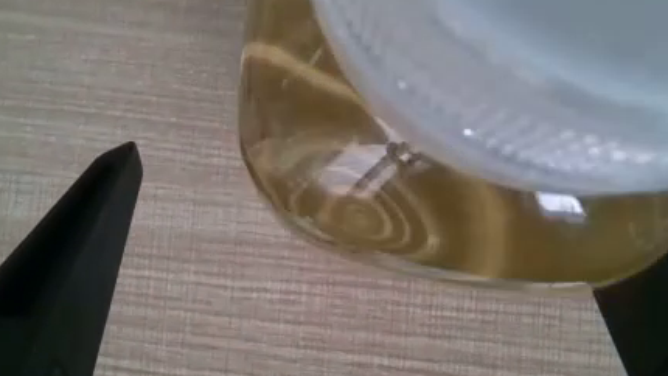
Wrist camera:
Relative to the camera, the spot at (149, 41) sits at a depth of 200 mm.
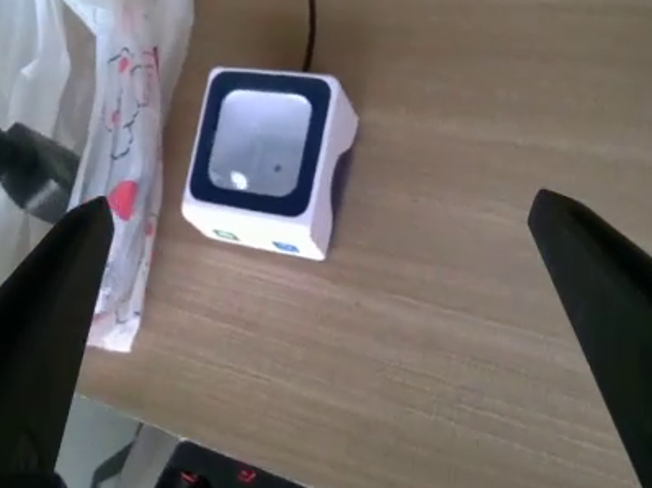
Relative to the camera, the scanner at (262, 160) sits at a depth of 337 mm.
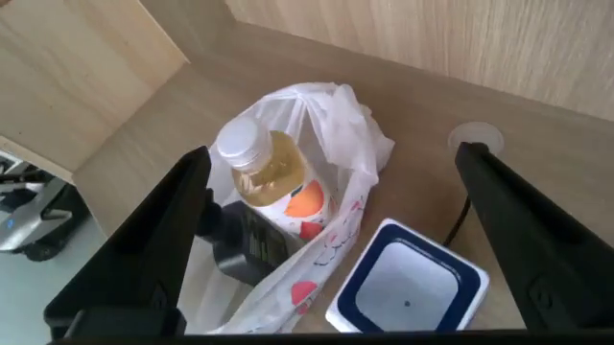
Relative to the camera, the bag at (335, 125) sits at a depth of 347 mm.
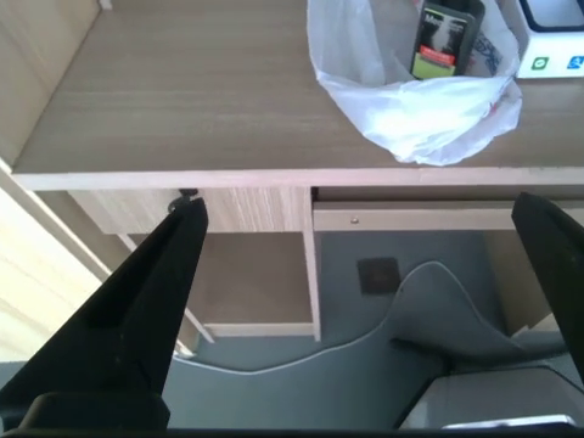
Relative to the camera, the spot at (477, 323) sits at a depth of 999 mm.
